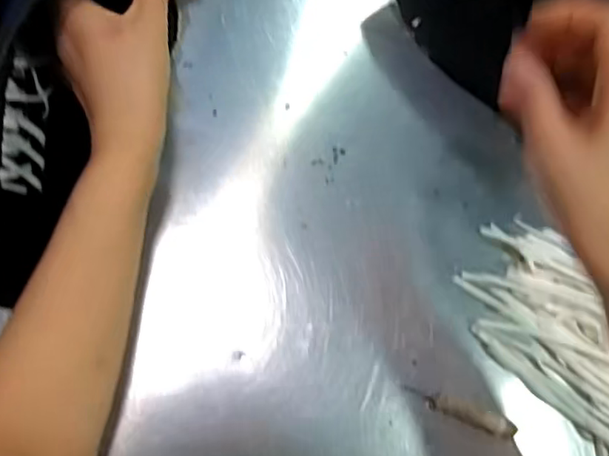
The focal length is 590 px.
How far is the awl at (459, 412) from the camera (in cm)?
46.3
